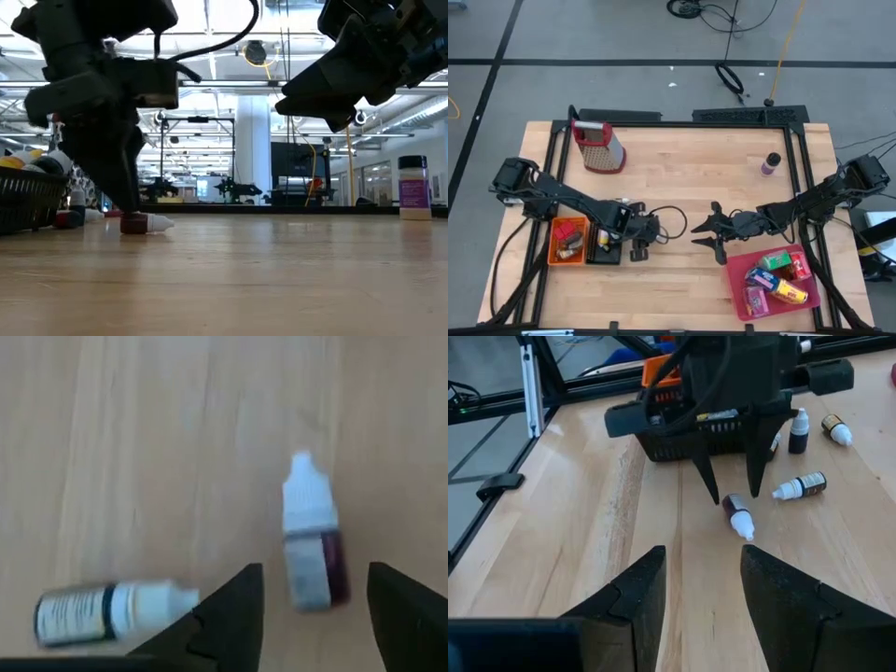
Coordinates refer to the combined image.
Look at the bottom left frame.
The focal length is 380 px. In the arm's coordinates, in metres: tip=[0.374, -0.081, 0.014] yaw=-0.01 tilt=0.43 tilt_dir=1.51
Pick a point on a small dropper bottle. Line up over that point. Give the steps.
Small dropper bottle: pixel (310, 548)
Where the gripper would land: (312, 575)
Offset right in the picture: about 0.000 m
Offset up in the picture: about 0.008 m
Picture right, in the arm's axes = (cos(yaw), sin(yaw)) = (cos(-0.01), sin(-0.01)) = (1.000, -0.010)
Picture up, in the arm's axes = (-sin(yaw), cos(yaw)) = (0.010, 1.000)
Move = offset right * picture right + offset up * picture up = 0.000 * (1.000, -0.010) + 0.008 * (0.010, 1.000) = (0.000, 0.008) m
New position = tip + move = (0.374, -0.081) + (0.000, 0.008) = (0.374, -0.073) m
Length of the move = sqrt(0.000^2 + 0.008^2) = 0.008 m
Lined up before the move (within 0.02 m)? 0.008 < 0.02, so yes
